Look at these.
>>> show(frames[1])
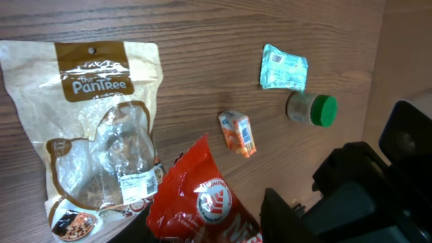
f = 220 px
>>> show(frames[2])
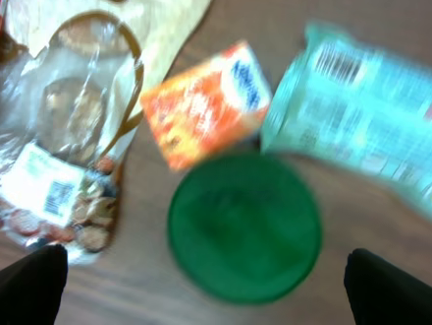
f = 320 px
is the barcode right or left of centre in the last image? Right
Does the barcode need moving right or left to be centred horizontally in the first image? Right
